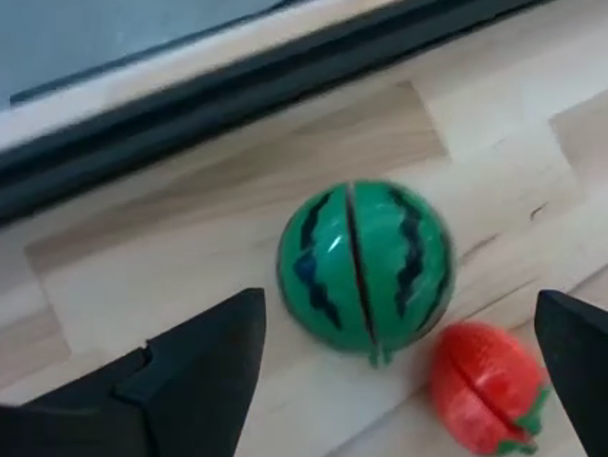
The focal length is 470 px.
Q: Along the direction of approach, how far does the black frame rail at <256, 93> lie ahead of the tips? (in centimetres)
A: Roughly 9.3 centimetres.
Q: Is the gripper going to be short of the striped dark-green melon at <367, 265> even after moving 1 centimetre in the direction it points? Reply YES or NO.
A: YES
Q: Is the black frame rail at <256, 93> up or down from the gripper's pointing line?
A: You'd move up.
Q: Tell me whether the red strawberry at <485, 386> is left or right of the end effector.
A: Hmm, right.
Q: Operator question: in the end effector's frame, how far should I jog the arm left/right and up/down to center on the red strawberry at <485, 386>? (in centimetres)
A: It's 3.4 centimetres to the right and 5.4 centimetres down.
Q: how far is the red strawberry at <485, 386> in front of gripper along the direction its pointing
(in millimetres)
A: 39 millimetres along the approach axis.
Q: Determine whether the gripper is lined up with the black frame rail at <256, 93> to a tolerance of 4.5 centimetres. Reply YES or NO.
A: NO
